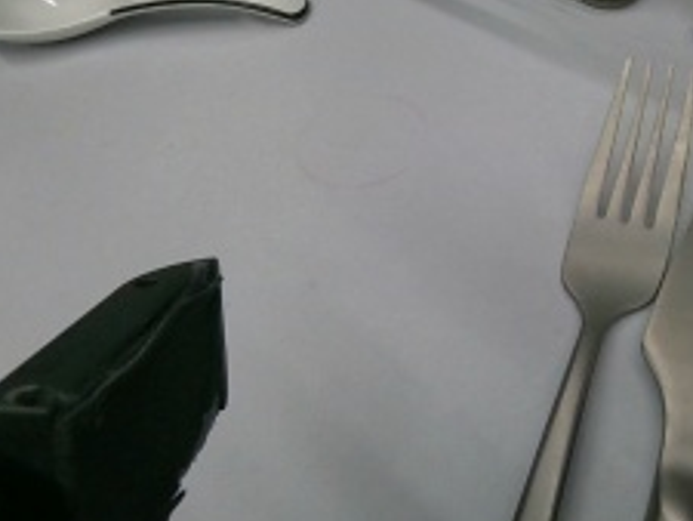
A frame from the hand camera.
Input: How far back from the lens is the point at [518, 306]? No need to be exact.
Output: ~15 cm
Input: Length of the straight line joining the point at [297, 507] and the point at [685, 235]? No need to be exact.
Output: ~10 cm
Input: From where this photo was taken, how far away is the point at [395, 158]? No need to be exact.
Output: ~19 cm
